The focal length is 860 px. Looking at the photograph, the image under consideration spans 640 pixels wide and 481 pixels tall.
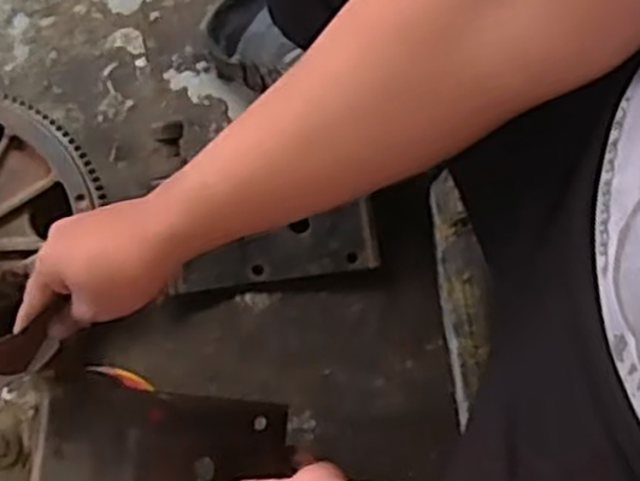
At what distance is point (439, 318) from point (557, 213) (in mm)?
371

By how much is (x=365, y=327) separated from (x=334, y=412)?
85 mm

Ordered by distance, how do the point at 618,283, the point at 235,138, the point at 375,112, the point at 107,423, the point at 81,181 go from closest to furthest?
the point at 618,283 < the point at 375,112 < the point at 235,138 < the point at 107,423 < the point at 81,181

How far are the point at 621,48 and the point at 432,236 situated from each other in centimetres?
42.9

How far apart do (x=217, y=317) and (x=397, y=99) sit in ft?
1.432

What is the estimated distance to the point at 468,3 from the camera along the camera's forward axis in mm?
401

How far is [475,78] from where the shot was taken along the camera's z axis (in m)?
0.422

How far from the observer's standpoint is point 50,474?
0.617 m

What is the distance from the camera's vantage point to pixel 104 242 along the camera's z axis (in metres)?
0.536

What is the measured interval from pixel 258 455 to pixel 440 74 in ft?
1.229

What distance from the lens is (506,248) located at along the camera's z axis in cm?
48.9

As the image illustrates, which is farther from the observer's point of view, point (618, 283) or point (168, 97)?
point (168, 97)

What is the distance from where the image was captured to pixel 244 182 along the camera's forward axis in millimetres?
493

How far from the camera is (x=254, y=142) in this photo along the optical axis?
1.590 feet

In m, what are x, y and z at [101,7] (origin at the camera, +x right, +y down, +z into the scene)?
(-0.224, -0.240, 0.862)

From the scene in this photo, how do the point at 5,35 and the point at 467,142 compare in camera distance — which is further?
the point at 5,35

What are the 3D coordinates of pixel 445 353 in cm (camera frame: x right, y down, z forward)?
(11.6, 10.5, 82.0)

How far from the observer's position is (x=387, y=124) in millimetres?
445

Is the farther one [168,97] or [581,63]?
[168,97]

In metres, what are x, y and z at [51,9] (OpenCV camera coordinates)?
(-0.275, -0.238, 0.855)

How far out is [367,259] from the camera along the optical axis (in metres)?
0.809

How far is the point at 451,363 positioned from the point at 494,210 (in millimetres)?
353

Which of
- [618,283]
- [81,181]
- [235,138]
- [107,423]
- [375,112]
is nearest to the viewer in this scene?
[618,283]
